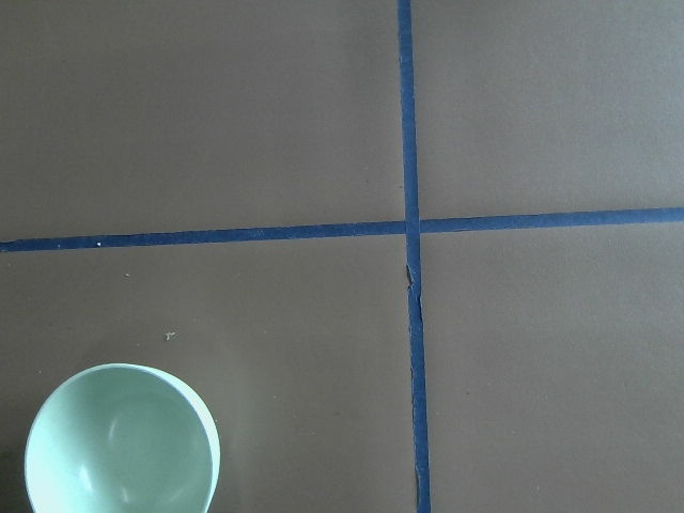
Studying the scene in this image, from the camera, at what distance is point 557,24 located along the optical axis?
371 millimetres

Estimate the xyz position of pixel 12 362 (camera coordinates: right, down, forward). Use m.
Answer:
(-0.271, 0.088, 0.403)

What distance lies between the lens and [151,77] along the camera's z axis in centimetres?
40.4

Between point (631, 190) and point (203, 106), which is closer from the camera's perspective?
point (631, 190)

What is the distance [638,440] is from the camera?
0.35 meters

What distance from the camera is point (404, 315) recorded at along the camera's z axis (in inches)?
14.61

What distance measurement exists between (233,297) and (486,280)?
194mm

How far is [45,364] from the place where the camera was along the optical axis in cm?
40.0

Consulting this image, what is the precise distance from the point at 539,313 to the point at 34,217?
1.337 ft

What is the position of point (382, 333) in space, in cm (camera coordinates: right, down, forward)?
(2.9, 6.0, 37.2)

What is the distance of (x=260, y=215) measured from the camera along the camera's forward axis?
0.39 metres

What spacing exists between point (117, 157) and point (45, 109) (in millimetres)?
78

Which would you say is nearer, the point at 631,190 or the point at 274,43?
the point at 631,190

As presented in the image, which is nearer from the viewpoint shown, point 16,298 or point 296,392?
point 296,392

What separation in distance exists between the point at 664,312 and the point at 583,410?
0.09 m

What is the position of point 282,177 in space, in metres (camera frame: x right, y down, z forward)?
(-0.048, -0.060, 0.387)

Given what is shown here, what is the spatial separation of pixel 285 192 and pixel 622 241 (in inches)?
9.91

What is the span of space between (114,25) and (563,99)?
0.36 metres

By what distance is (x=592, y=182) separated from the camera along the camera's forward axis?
36.2 centimetres

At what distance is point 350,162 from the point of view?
1.254ft

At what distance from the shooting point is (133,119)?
40.4 centimetres
